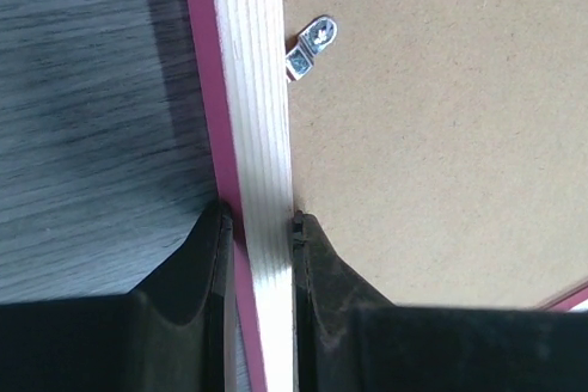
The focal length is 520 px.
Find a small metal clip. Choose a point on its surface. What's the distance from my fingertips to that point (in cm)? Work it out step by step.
Where the fingertips would meet: at (268, 222), depth ~ 14.9 cm
Small metal clip: at (316, 37), depth ~ 12.9 cm
Forward = object depth - fingertip depth = 12.9 - 14.9 = -2.0 cm
Right of the fingertips ~ 1.2 cm
Down from the fingertips ~ -4.9 cm
Straight-line distance = sqrt(forward**2 + right**2 + down**2) = sqrt((-2.0)**2 + 1.2**2 + (-4.9)**2) = 5.4 cm
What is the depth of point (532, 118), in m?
0.191
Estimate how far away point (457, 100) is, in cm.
16.7
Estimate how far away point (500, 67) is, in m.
0.168
